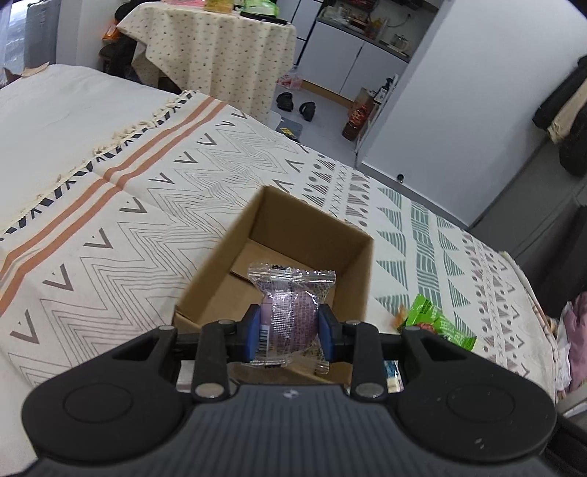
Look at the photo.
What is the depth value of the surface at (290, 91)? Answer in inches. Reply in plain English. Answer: The camera is 86.5 in from the surface at (290, 91).
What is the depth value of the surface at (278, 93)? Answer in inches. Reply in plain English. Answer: The camera is 81.8 in from the surface at (278, 93).
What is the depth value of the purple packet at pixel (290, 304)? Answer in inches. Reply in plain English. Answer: The camera is 5.4 in from the purple packet at pixel (290, 304).
